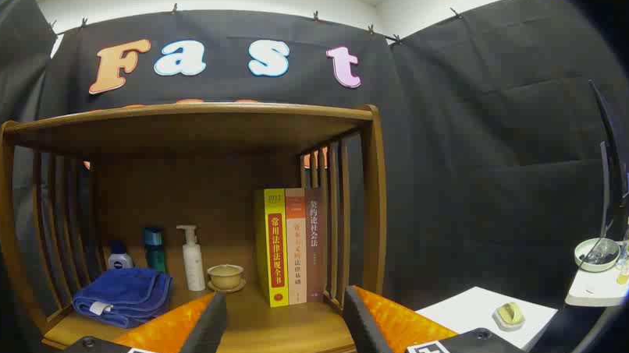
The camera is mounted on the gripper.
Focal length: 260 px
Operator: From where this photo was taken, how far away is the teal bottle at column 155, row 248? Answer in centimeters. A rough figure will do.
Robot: ~49 cm
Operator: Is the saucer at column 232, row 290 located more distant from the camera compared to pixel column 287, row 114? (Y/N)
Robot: Y
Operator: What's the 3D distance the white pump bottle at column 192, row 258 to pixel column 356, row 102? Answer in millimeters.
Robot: ~1064 mm
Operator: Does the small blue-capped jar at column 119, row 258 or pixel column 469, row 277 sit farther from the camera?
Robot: pixel column 469, row 277
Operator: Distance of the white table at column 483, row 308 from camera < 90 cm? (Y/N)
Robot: Y
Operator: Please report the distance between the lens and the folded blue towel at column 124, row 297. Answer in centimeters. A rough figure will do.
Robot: ~31 cm
